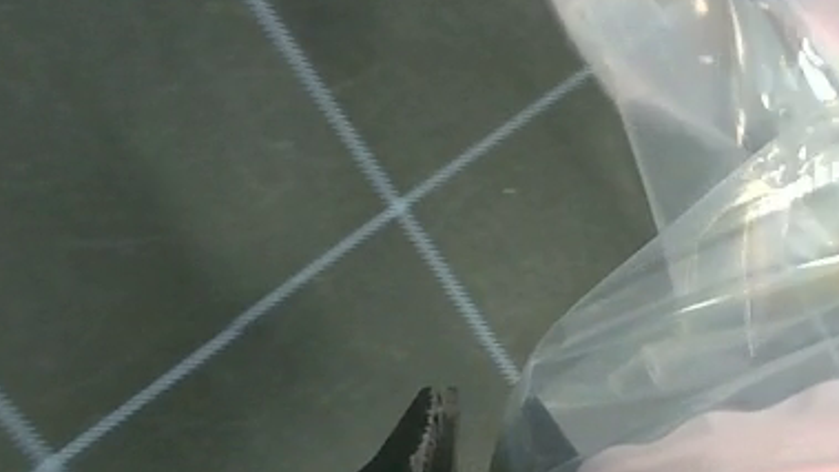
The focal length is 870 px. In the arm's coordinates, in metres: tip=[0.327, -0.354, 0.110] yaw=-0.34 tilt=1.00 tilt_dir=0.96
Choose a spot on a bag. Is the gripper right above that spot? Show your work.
Bag: at (829, 196)
Going straight down, the gripper lands at: (347, 395)
Gap right in the picture ≈ 0.155 m
Gap up in the picture ≈ 0.063 m
Picture right, in the arm's axes = (cos(yaw), sin(yaw)) = (cos(-0.34), sin(-0.34)) = (0.943, -0.333)
Picture up, in the arm's axes = (-sin(yaw), cos(yaw)) = (0.333, 0.943)
Move = gap right × picture right + gap up × picture up = 0.155 × (0.943, -0.333) + 0.063 × (0.333, 0.943) = (0.167, 0.008) m
Target = tip + move = (0.327, -0.354) + (0.167, 0.008) = (0.494, -0.346) m
Distance to move = √(0.167² + 0.008²) = 0.167 m
Lined up (within 0.02 m)? 0.167 ≥ 0.02, so no
